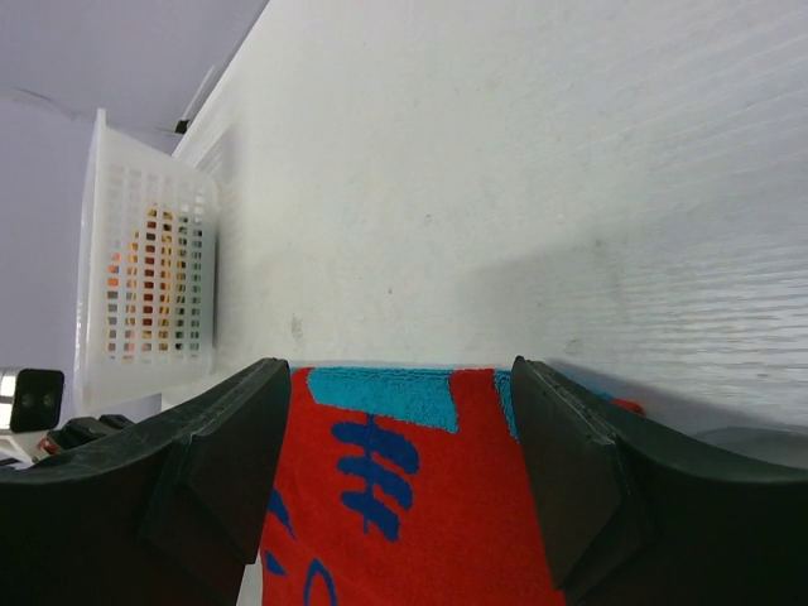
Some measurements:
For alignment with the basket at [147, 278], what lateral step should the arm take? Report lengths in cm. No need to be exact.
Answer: Left by 21 cm.
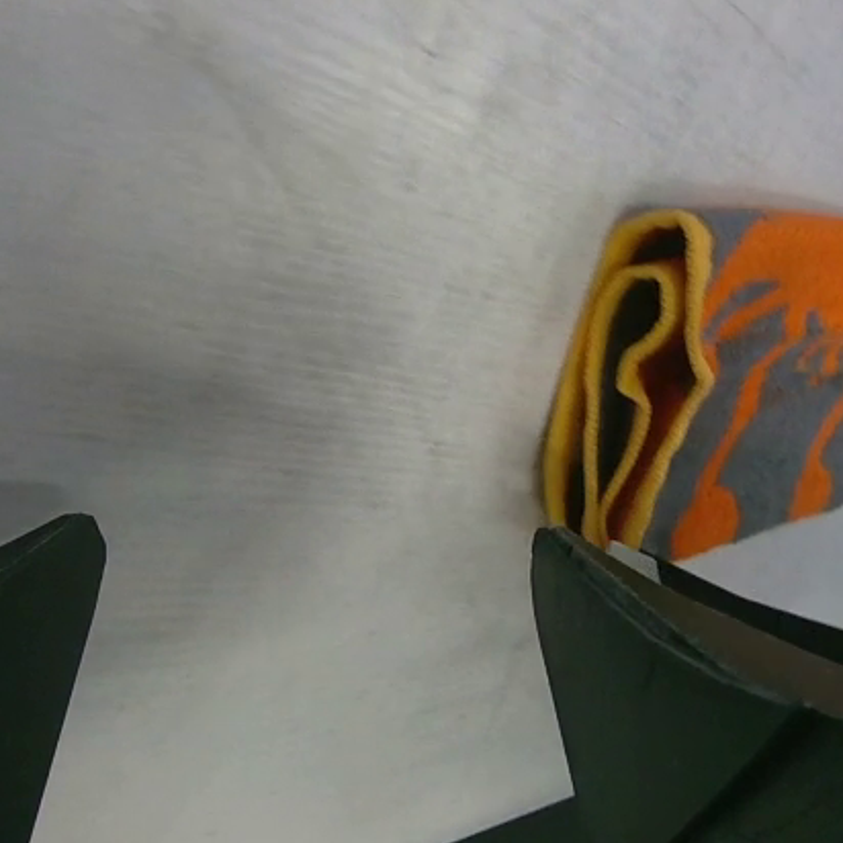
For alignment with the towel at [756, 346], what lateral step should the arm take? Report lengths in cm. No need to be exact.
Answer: Right by 14 cm.
